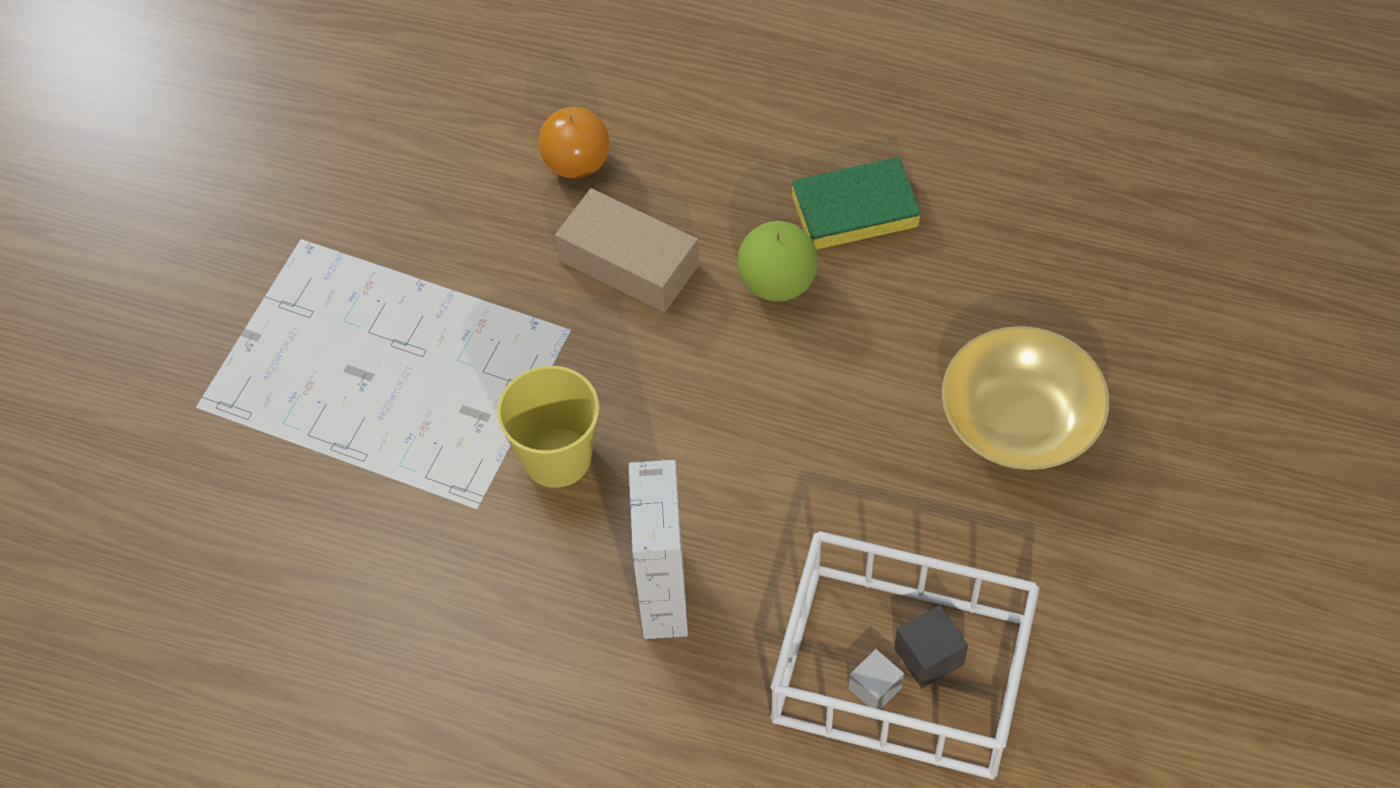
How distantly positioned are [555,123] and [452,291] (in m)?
0.197

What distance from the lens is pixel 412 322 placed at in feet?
6.228

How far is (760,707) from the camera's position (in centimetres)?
168.4

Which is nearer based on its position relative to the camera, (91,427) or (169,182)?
(91,427)

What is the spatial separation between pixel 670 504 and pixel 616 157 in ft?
1.726

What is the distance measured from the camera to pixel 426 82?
80.86 inches

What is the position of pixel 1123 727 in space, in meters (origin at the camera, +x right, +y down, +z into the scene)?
(0.361, 0.285, 1.665)

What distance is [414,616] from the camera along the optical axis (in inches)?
68.39

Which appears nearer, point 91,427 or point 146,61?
point 91,427

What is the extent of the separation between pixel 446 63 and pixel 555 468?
1.769 ft

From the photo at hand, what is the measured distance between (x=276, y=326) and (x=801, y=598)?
60.6cm

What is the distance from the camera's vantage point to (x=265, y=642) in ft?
5.670

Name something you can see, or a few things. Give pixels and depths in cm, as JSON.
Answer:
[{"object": "cup", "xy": [550, 423], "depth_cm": 182.2}, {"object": "block", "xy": [876, 680], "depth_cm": 165.9}]

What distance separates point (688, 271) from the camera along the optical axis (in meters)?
1.903

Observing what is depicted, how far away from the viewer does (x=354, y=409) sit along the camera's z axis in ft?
6.067

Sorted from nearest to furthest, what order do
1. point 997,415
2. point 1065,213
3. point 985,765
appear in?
point 985,765 < point 997,415 < point 1065,213

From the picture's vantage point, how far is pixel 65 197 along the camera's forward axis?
6.526ft

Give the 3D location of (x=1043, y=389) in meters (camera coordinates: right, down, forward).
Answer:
(0.323, -0.004, 1.834)
